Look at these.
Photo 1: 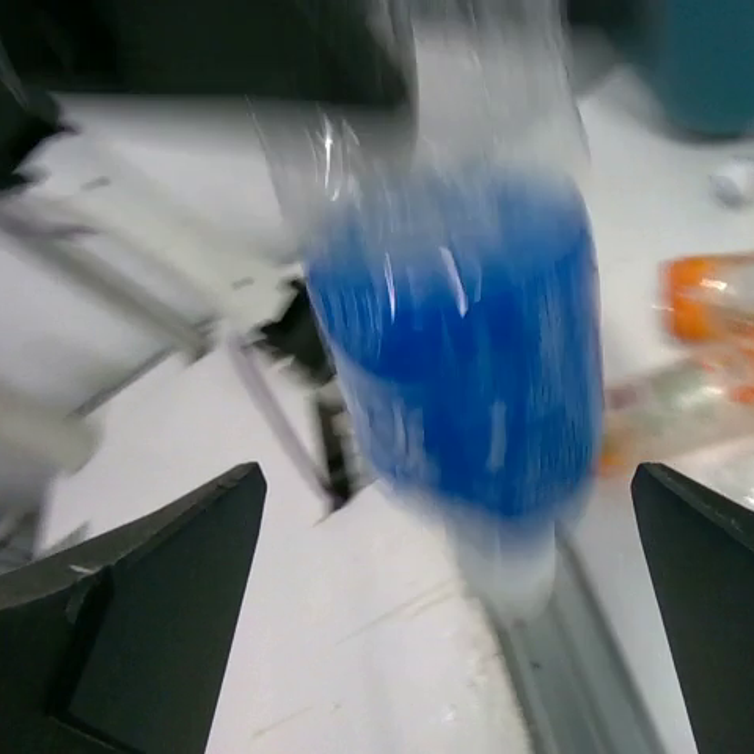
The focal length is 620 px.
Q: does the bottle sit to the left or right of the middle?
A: right
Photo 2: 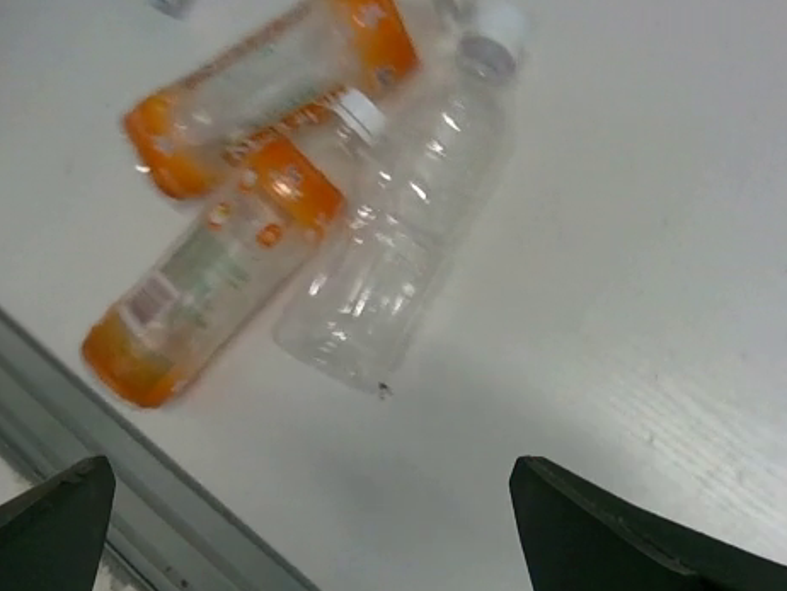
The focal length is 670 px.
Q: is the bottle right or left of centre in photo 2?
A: left
